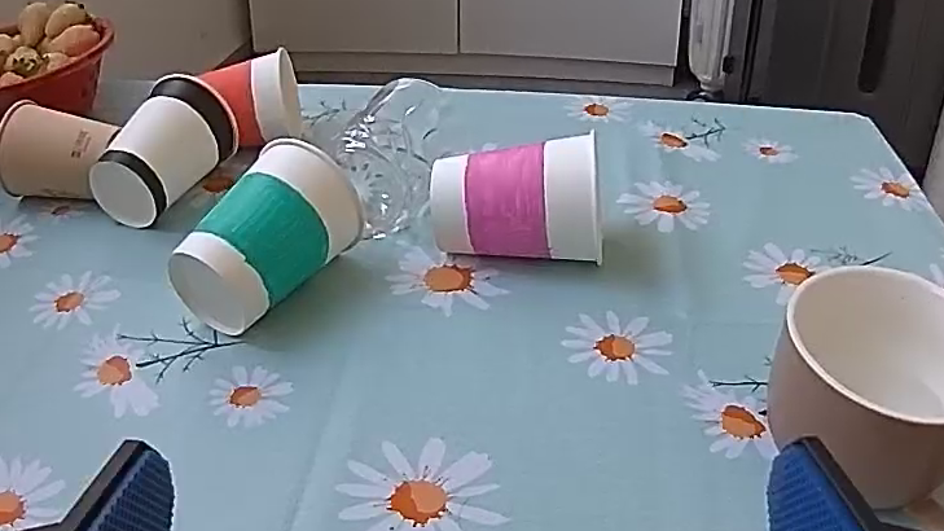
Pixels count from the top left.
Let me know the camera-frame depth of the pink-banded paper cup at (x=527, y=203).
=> Maybe 41.7 centimetres.
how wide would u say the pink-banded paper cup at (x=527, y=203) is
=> Close to 5.9 centimetres.
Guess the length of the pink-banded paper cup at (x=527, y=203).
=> That's around 9.0 centimetres.
